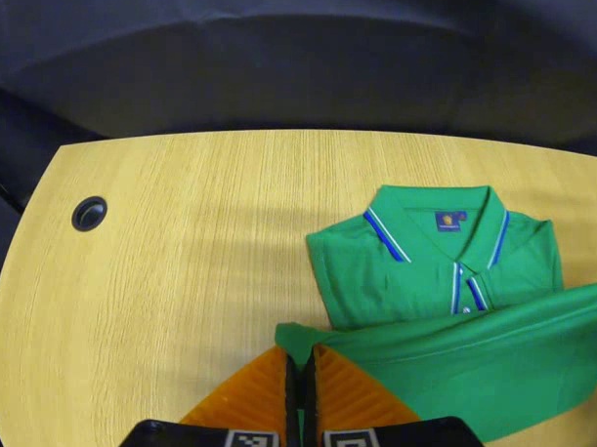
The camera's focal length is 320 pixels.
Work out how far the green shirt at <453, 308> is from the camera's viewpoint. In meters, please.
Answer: around 0.248 m
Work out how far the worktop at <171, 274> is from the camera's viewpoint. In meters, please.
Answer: around 0.279 m
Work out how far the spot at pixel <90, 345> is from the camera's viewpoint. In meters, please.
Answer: around 0.233 m
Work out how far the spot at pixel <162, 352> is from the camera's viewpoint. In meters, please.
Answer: around 0.239 m
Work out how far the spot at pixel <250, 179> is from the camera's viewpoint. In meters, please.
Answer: around 0.338 m
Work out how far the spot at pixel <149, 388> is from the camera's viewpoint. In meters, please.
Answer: around 0.218 m
